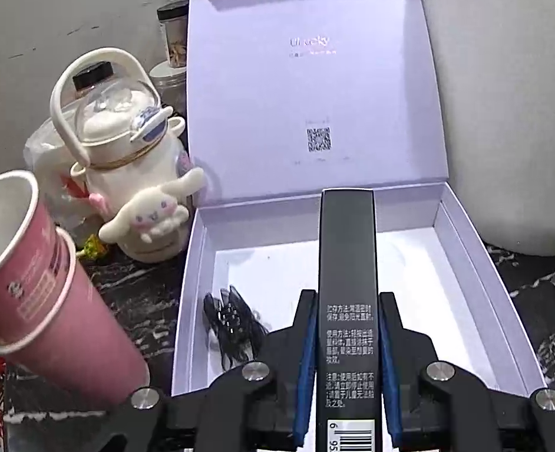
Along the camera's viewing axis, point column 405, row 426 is 6.5 centimeters out.
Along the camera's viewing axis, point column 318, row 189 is 29.7 centimeters out.
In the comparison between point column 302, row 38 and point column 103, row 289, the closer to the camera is point column 302, row 38.
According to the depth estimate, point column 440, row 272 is 28.9 centimeters from the camera.
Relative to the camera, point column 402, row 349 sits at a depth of 8.6 centimeters.
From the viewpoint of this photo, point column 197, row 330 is 25.3 centimeters away.
